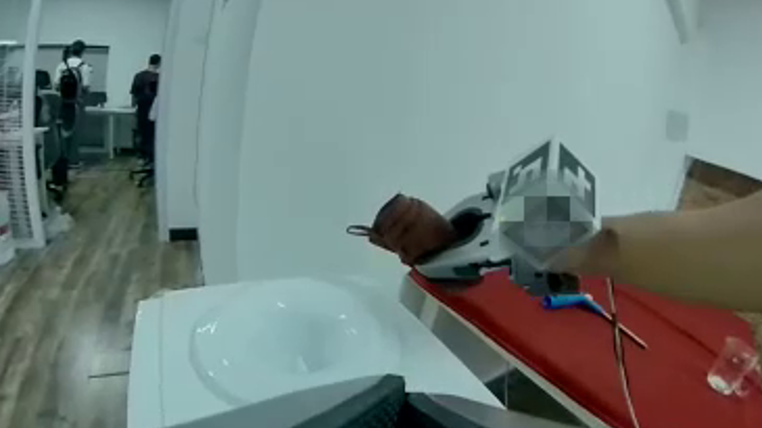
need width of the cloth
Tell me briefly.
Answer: roughly 0.077 metres
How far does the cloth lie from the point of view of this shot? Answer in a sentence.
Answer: Its depth is about 0.331 metres.
